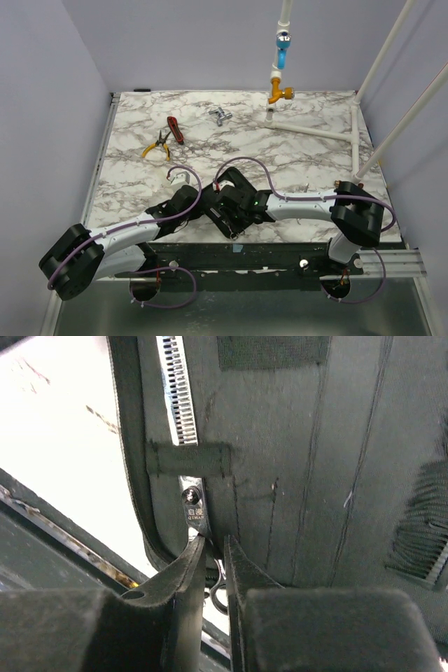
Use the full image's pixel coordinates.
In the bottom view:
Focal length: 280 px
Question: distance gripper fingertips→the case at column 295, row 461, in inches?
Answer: around 2.3 inches

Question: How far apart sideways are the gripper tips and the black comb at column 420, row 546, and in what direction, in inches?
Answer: 3.6 inches right

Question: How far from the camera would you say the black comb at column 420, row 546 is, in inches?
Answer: around 4.7 inches

